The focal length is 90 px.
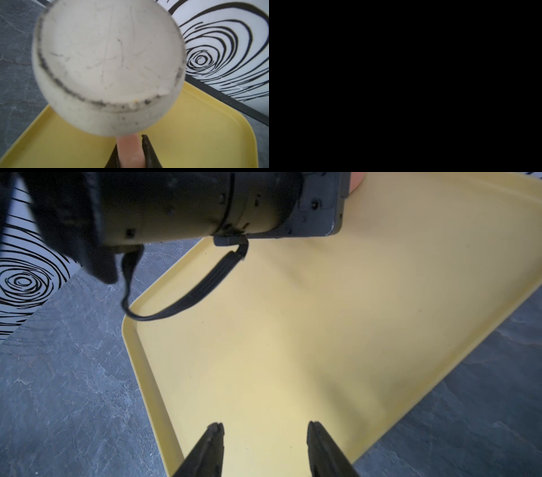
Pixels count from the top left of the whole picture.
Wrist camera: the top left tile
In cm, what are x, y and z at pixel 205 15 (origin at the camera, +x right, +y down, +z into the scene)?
(10.0, -9.0, 12.9)

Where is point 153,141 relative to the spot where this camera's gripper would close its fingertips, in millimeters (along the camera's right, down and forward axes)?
(26, 16, 26)

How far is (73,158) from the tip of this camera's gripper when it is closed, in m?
0.066

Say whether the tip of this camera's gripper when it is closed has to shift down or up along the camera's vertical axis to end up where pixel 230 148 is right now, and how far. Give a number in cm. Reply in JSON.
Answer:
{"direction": "down", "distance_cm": 3.7}

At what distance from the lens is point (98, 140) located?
0.356 feet

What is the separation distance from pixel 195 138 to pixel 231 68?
0.138 m

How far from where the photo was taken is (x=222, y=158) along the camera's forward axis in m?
0.133

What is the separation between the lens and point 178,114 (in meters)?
0.141

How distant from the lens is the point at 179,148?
12.5 cm

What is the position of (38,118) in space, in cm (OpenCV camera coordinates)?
(-9.6, 3.1, 9.5)

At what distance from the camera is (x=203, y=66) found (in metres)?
0.186

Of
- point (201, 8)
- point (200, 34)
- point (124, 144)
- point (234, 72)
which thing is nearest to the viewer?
point (124, 144)

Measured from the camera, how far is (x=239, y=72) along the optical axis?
0.169m

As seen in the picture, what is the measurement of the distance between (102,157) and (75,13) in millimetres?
123

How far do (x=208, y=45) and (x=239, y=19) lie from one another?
0.131 ft

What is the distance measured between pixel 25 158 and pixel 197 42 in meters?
0.258

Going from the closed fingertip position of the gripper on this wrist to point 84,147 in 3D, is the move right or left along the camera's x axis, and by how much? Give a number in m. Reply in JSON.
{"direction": "left", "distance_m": 0.053}

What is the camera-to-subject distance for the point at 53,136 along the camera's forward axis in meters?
0.100

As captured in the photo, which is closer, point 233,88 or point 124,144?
point 124,144

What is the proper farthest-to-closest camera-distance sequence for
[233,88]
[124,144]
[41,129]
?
[233,88] → [41,129] → [124,144]

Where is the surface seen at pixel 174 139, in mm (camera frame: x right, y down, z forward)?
(56, 68, 127)

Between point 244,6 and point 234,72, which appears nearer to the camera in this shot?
point 244,6

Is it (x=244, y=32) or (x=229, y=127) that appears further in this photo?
(x=229, y=127)

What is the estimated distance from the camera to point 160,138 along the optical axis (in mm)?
123

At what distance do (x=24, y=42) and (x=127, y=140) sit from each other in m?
0.188

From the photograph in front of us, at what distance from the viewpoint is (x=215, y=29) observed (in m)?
0.137

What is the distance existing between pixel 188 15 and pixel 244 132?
0.619 feet
